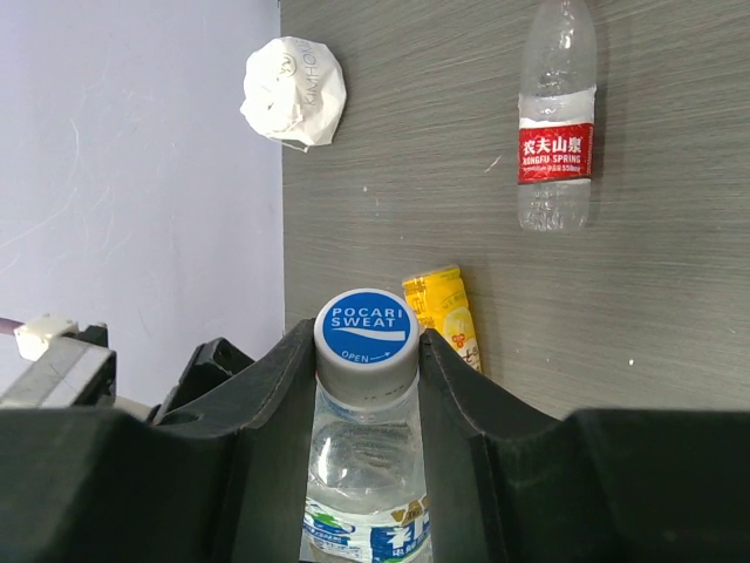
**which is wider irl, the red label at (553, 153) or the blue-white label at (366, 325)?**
The red label

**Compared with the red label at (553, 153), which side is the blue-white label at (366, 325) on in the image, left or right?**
Left

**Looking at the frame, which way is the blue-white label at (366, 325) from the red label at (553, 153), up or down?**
Down

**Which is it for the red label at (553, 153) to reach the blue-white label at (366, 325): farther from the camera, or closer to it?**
Closer

